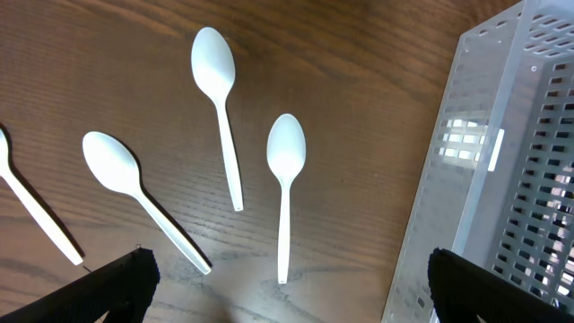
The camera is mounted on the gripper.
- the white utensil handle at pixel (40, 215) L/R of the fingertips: Left.
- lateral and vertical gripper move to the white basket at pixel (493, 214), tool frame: 8.8 inches to the right, 4.7 inches down.
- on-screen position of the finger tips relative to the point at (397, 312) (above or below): Above.
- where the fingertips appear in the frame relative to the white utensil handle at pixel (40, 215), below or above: Below.
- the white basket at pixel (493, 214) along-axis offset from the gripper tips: 7.4 inches.
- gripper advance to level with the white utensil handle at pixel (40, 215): 5.5 inches.
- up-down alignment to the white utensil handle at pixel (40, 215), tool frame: 3.4 inches down.
